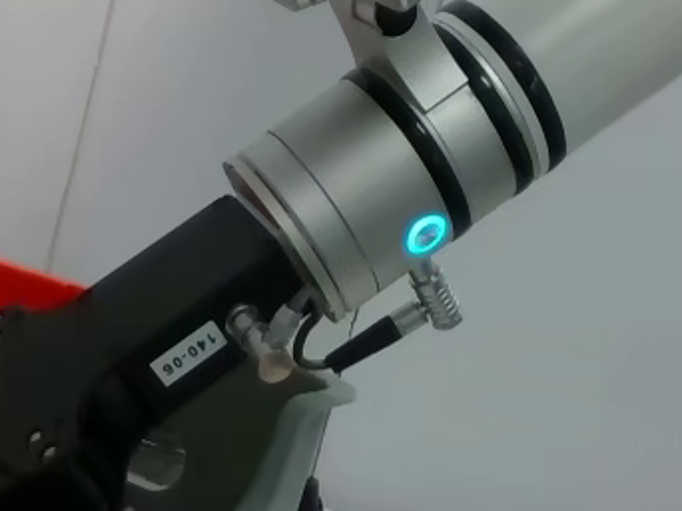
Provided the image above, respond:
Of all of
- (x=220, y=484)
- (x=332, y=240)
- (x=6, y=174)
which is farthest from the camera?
(x=6, y=174)

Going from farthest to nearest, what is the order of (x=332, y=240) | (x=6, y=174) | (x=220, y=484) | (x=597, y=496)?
(x=597, y=496) → (x=6, y=174) → (x=220, y=484) → (x=332, y=240)

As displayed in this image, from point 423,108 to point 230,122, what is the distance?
0.41 meters

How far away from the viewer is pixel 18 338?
38.6 cm

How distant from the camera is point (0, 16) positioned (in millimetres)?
572

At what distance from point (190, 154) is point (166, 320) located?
1.237 ft

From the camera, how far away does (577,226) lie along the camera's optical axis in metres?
0.94

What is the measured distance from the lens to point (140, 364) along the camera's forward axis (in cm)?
37.2

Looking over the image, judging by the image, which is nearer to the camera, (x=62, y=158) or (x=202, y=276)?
(x=202, y=276)

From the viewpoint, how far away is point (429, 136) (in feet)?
1.21

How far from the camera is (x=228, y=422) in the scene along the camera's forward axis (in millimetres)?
435

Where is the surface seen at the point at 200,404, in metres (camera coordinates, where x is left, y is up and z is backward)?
(0.051, -0.054, -0.441)

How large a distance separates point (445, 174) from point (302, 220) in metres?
0.05

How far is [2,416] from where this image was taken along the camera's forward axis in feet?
1.22

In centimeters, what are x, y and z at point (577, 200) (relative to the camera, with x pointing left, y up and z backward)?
(-18.2, 4.2, -93.9)

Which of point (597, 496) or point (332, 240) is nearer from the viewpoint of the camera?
point (332, 240)

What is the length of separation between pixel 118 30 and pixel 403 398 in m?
0.44

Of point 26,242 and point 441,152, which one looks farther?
point 26,242

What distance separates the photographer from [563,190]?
94.2 centimetres

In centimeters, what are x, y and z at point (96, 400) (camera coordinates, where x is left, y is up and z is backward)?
(7.5, -4.4, -37.0)

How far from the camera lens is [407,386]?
0.98m

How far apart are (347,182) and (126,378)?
0.09 metres

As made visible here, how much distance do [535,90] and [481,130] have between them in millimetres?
21
